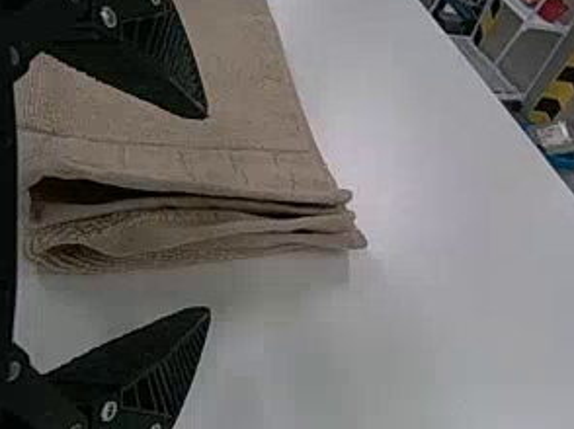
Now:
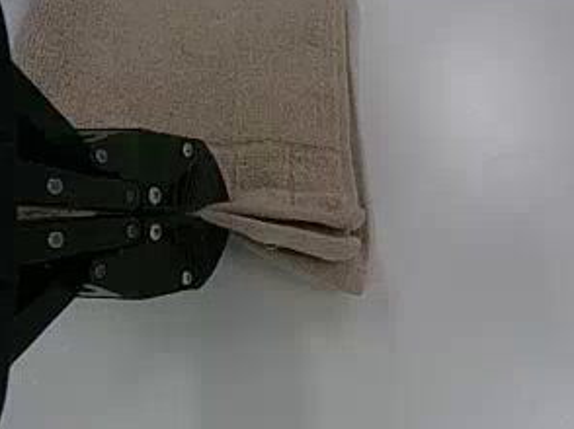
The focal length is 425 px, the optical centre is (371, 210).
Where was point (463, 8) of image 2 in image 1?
[361, 60]
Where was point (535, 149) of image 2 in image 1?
[437, 155]
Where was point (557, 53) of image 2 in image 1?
[436, 90]
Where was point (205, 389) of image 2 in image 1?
[224, 354]
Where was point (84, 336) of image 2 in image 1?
[100, 326]
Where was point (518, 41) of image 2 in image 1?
[406, 82]
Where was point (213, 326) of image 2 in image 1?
[219, 304]
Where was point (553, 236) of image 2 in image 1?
[465, 213]
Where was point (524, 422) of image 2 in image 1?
[478, 341]
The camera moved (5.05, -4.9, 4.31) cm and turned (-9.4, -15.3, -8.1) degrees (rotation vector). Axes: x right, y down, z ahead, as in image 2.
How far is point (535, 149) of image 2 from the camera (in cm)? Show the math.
Match in image 1: (437, 155)
Lens distortion: small
Without the rotation = (437, 155) rotated by (9.4, 15.3, 8.1) degrees = (580, 94)
Parallax in y = 94 − 149 = -55 px
Pixels from centre = 94 − 210 = -116 px
Depth = (focal length × move down − pixels from centre × move ahead) / parallax = (425 × (-4.9) − (-116) × 4.31) / (-55) = (-2082.5 − (-499.96)) / (-55) = -1582.54 / (-55) = 28.8 cm
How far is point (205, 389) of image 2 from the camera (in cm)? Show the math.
Match in image 1: (224, 354)
Lens distortion: small
Without the rotation = (224, 354) rotated by (9.4, 15.3, 8.1) degrees = (334, 262)
Parallax in x = 334 − 205 = 129 px
Pixels from centre = 334 − 371 = -37 px
Depth = (focal length × move right − pixels from centre × move ahead) / parallax = (425 × 5.05 − (-37) × 4.31) / 129 = (2146.25 − (-159.47)) / 129 = 2305.72 / 129 = 17.9 cm
